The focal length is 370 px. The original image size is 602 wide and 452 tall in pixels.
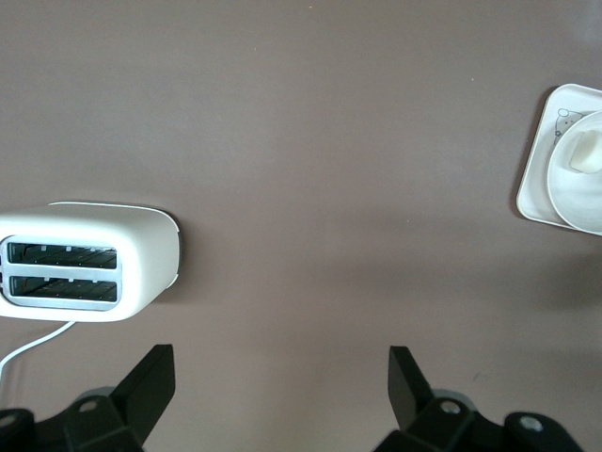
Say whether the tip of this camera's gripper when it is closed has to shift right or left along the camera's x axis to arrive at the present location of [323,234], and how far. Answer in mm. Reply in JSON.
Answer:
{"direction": "right", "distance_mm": 42}

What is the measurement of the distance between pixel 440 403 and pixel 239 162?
0.521 metres

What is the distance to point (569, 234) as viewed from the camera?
0.624 meters

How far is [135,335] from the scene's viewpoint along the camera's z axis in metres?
0.619

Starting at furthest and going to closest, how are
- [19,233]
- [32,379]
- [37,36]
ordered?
1. [32,379]
2. [37,36]
3. [19,233]

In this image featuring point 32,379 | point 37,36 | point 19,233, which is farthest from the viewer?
point 32,379

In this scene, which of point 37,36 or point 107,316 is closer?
point 107,316

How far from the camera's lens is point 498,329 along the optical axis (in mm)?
644

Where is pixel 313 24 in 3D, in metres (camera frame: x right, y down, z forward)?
(0.015, -0.315, 0.556)

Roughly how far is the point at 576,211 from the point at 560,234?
46 mm

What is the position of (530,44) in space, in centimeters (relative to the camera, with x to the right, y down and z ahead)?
(35.9, -29.4, 57.4)

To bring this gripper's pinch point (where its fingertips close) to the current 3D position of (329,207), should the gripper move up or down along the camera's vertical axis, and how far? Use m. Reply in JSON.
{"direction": "up", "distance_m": 0.099}

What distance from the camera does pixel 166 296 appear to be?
611 millimetres

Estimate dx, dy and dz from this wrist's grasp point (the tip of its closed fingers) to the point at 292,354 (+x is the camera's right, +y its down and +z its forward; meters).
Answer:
(-0.010, 0.155, 0.471)

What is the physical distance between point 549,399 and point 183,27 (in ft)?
2.944

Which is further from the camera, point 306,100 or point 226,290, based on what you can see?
point 226,290

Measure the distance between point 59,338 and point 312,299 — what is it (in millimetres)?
435

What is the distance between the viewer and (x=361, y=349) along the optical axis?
63.9cm

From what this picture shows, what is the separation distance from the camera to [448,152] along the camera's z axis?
0.594 metres

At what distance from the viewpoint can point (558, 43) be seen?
57.6 cm

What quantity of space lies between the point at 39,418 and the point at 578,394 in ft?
3.186

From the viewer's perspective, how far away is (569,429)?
2.231 feet

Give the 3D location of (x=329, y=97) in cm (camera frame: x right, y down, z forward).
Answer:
(4.1, -20.9, 57.3)

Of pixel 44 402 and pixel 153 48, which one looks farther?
pixel 44 402

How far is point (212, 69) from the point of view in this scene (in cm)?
56.0

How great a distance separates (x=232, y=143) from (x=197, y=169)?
0.071 m

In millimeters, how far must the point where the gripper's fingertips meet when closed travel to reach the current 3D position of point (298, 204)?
445
